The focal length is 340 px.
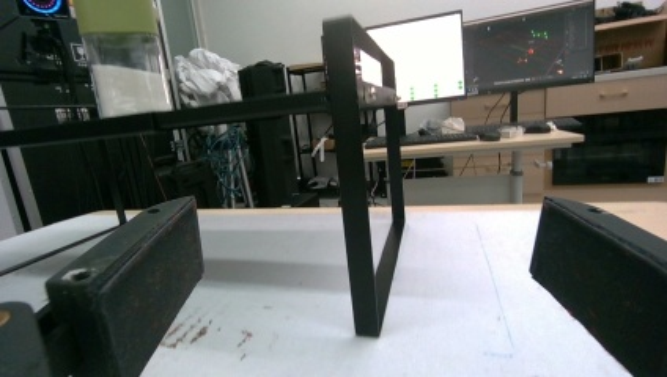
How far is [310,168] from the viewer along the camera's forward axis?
3579 mm

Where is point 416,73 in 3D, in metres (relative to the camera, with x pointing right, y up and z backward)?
(0.355, 0.492, -1.461)

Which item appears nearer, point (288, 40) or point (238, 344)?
point (238, 344)

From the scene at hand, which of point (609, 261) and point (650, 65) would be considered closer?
point (609, 261)

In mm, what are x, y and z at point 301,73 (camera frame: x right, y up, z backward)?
(-296, 1066, -3171)

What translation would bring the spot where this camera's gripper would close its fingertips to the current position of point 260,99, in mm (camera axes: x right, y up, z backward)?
(-50, 57, -83)

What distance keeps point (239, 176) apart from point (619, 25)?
8.638ft

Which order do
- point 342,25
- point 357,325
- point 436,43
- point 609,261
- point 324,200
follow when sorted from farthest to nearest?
point 324,200 → point 436,43 → point 357,325 → point 342,25 → point 609,261

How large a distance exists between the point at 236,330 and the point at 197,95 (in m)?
2.754

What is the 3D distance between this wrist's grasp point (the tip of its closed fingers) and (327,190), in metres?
3.119

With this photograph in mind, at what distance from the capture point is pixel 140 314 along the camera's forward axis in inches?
2.59

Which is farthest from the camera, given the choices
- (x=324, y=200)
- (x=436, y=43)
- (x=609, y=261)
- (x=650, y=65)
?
(x=324, y=200)

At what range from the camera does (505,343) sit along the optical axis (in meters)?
0.187

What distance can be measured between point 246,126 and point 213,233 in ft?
7.583

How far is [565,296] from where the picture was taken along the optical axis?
3.27 inches

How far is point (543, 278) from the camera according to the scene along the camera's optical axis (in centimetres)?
9.2

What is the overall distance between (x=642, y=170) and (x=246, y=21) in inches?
132.40

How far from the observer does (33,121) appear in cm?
162.3

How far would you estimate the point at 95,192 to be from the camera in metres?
1.858

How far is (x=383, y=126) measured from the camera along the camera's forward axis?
312.4cm

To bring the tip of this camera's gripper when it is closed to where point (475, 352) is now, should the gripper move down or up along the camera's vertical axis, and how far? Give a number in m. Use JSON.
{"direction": "down", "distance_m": 0.083}

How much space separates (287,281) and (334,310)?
0.063m

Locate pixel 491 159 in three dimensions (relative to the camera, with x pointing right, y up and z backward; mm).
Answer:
(988, 177, -2128)

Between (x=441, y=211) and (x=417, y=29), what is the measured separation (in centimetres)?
123.6

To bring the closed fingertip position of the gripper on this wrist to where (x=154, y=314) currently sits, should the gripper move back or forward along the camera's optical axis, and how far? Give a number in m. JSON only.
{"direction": "back", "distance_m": 0.041}

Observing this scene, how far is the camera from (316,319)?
0.230 meters

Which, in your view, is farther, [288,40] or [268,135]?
[288,40]
